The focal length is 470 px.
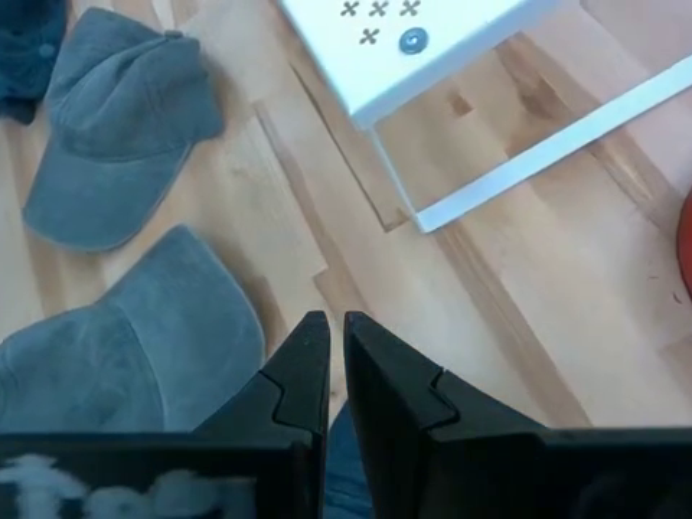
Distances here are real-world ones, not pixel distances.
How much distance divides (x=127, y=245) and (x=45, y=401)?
135mm

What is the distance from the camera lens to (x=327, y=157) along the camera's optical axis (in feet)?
1.109

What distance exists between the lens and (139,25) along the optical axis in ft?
1.309

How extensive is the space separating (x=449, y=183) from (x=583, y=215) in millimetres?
77

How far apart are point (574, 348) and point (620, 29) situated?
19.3 cm

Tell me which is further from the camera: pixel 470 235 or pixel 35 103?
pixel 35 103

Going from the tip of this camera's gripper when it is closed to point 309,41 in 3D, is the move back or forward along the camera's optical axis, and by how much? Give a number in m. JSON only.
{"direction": "forward", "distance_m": 0.057}

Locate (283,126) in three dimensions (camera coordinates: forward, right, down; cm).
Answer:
(35.7, -4.9, -10.2)

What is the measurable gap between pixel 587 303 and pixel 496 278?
0.047 m

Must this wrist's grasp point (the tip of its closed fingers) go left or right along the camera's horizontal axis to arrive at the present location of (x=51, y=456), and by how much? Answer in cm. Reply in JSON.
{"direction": "left", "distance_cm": 2.1}

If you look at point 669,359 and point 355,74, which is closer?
point 355,74

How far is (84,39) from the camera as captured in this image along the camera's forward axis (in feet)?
1.265

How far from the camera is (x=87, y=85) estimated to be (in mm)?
354

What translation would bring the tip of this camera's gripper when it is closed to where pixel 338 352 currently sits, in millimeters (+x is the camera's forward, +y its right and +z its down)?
(192, -5, 42)

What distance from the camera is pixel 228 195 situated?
358 mm

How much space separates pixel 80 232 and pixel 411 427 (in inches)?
14.99

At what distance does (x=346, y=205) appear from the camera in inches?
12.77

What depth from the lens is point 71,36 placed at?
1.289 ft

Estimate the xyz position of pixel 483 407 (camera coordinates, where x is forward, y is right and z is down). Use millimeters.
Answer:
(66, 19, 20)

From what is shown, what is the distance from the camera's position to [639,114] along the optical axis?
0.920 feet

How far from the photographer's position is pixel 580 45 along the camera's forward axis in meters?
0.300

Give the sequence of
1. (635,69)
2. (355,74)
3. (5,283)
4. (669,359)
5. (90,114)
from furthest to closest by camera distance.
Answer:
(5,283)
(90,114)
(635,69)
(669,359)
(355,74)

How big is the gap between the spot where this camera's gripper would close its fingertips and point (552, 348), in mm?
194

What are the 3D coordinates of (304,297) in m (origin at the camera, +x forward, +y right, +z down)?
(0.318, -0.028, 0.026)

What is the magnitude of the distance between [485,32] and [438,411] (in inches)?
5.00

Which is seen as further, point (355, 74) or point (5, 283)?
point (5, 283)

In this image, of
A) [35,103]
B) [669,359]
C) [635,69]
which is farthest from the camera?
[35,103]
